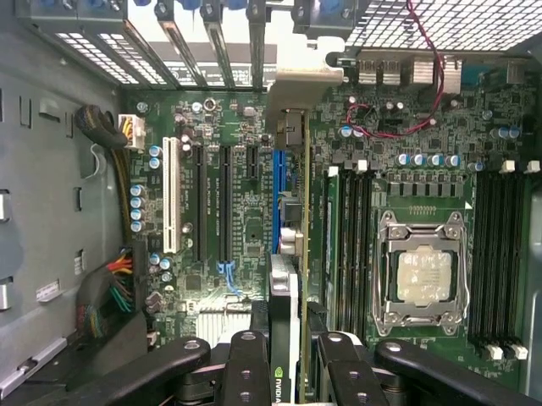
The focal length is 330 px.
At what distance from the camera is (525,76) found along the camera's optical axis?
0.259 meters

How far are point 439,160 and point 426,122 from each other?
0.031m

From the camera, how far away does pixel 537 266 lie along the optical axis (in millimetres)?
265

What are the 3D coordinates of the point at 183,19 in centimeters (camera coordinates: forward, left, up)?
(15.1, 4.0, 8.6)

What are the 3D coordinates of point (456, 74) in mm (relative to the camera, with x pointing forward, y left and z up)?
(231, -130, 93)

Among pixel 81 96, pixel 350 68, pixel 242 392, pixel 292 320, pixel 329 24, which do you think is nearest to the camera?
pixel 242 392

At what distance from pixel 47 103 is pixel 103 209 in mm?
83

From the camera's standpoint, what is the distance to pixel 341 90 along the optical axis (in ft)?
0.844

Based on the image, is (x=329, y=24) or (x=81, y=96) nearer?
(x=329, y=24)

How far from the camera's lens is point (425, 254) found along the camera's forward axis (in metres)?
0.262

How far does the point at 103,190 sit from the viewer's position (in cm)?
23.2

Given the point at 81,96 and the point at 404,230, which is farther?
the point at 404,230

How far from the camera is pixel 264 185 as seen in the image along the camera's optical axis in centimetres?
26.1

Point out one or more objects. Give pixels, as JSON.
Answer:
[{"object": "gpu", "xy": [292, 280]}]

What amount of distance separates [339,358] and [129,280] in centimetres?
18.9

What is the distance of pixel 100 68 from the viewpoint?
205 mm

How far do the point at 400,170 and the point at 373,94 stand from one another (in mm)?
63

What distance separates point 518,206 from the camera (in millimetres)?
264
